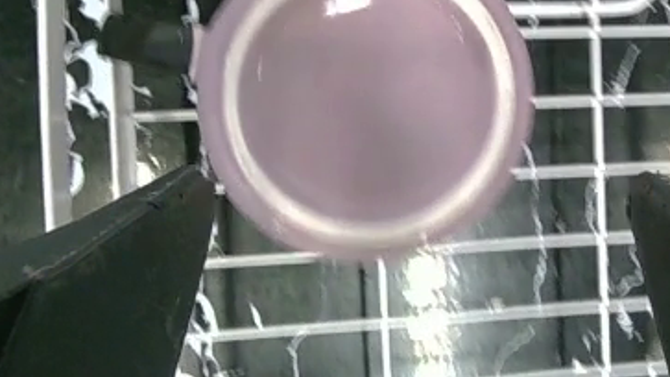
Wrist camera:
What's the distance from my viewpoint to the mauve cup, in m?
0.173 m

what's the side-to-side gap from the fingers to the mauve cup
I need it in m.
0.015 m left

